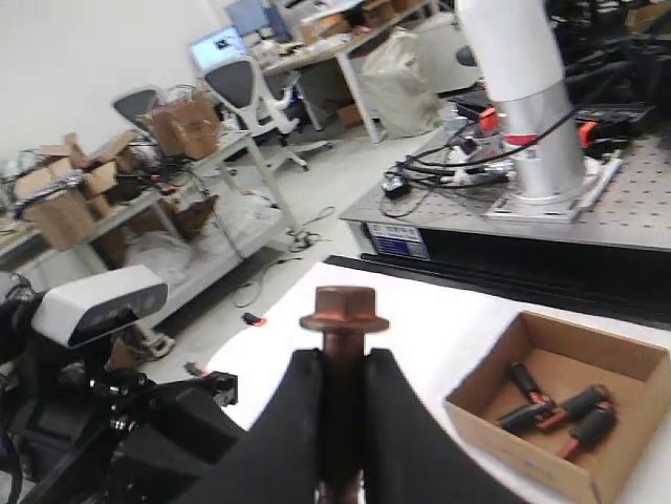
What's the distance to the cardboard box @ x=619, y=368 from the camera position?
0.508 m.
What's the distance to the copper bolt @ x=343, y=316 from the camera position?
0.104 m.
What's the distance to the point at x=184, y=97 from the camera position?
2.383 m.
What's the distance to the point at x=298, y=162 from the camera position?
3.575 m.
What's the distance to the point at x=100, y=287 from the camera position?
0.247 m.
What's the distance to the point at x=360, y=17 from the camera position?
3.536 m.
